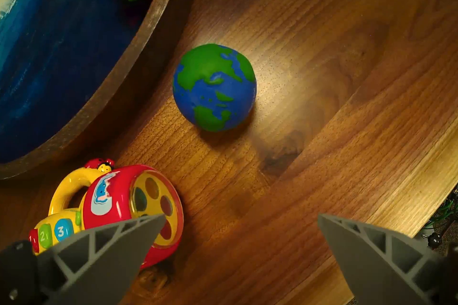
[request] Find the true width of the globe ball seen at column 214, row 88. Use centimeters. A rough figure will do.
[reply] about 6 centimeters
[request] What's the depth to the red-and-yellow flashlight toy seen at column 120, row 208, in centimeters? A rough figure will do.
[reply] about 14 centimeters
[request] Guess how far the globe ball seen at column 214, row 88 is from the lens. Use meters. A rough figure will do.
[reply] about 0.15 meters
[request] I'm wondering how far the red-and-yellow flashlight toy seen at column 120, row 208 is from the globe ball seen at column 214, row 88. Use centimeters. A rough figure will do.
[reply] about 10 centimeters
